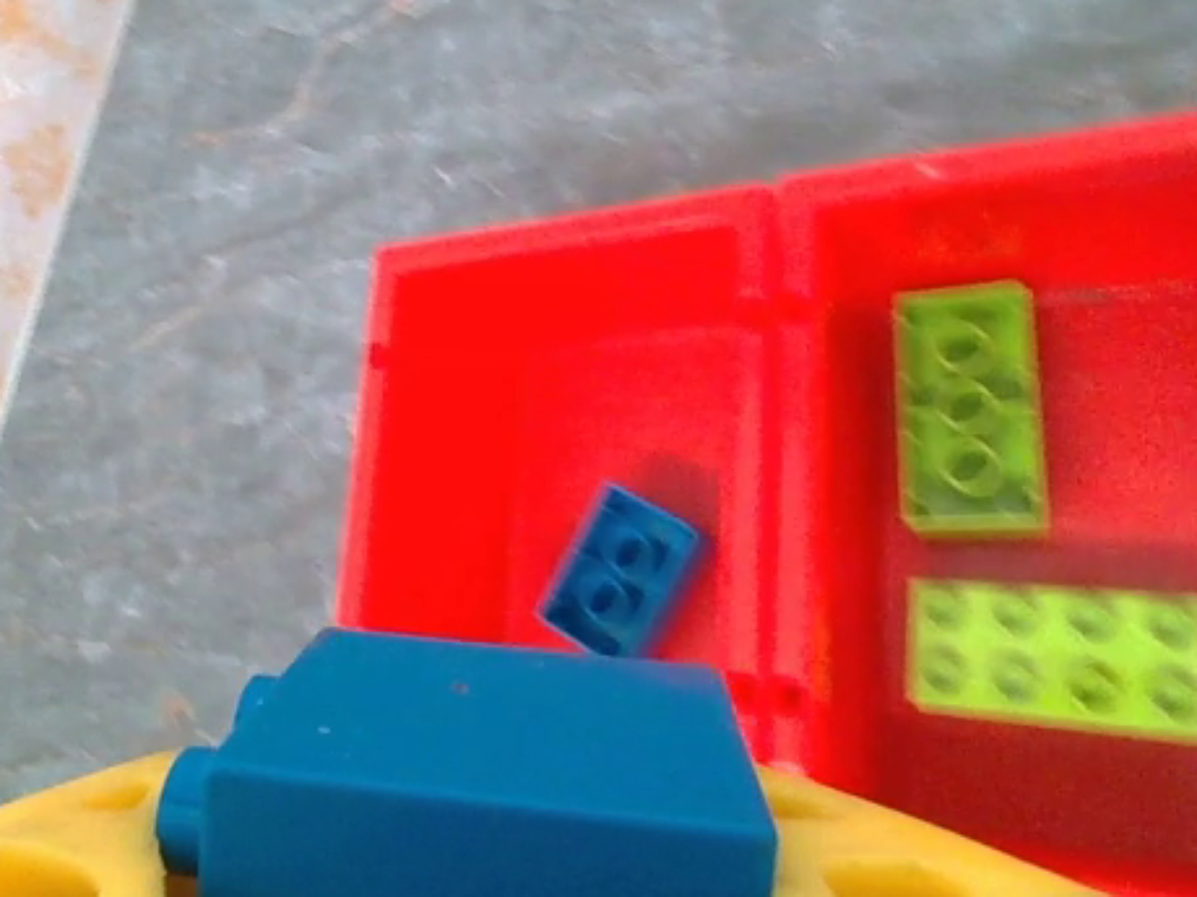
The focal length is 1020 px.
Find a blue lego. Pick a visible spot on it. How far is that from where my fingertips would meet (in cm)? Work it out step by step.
Where the fingertips would meet: at (475, 808), depth ≈ 9.3 cm
Blue lego: at (620, 570), depth ≈ 30.6 cm
Forward = object depth − fingertip depth = 30.6 − 9.3 = 21.3 cm
Right of the fingertips ≈ 4.4 cm
Down from the fingertips ≈ 0.8 cm
Straight-line distance = √(forward² + right² + down²) = √(21.3² + 4.4² + 0.8²) = 21.8 cm
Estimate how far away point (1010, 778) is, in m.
0.258
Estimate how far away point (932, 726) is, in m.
0.268
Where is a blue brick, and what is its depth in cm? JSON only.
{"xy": [472, 812], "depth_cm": 6.1}
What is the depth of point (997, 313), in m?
0.264
